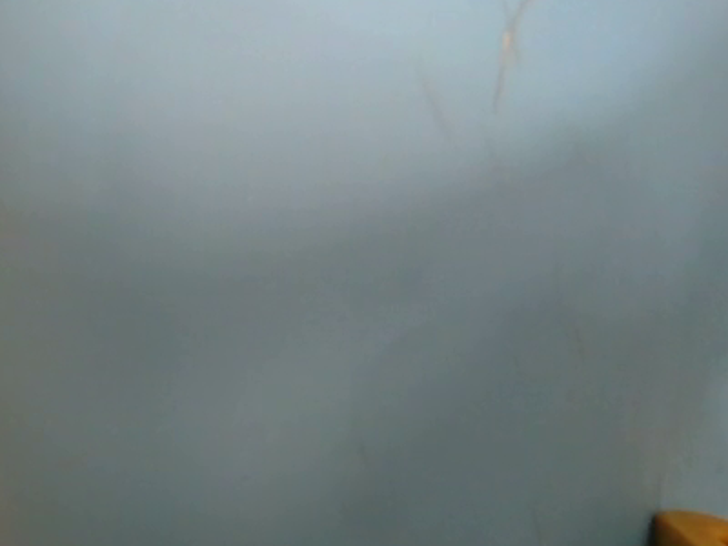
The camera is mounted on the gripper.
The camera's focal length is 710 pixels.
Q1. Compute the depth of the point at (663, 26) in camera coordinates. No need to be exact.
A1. about 10 cm

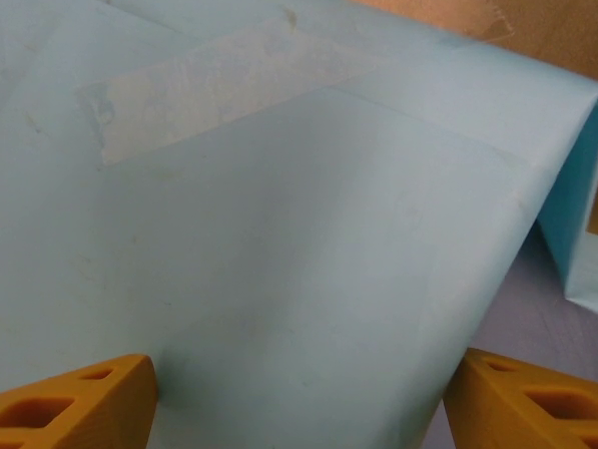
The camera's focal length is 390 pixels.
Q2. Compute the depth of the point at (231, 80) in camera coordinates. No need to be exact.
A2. about 9 cm

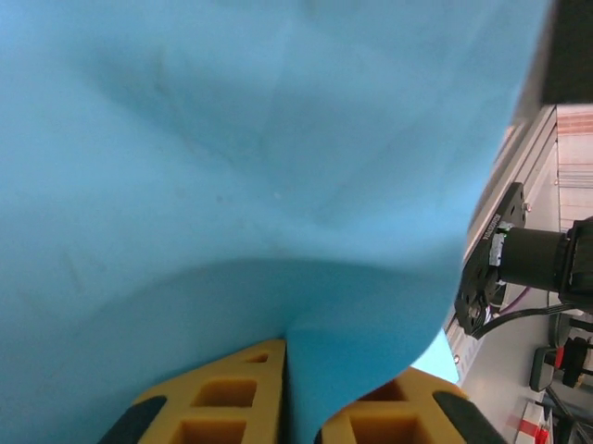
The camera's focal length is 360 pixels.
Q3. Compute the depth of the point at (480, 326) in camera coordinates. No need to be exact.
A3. about 38 cm

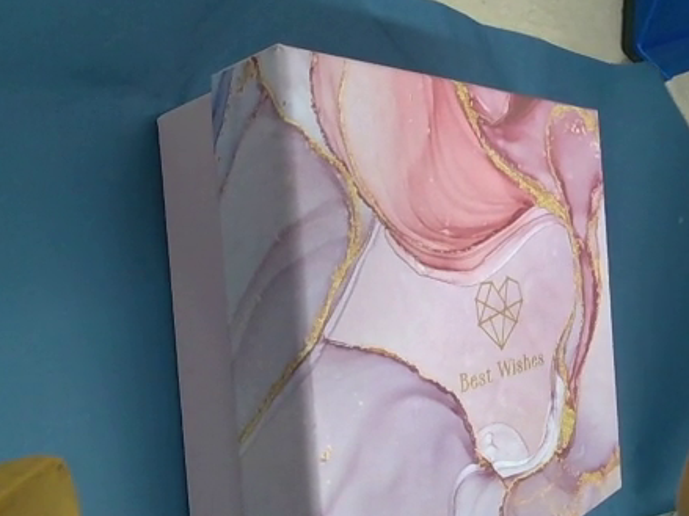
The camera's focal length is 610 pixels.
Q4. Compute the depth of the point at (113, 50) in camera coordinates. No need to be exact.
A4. about 18 cm

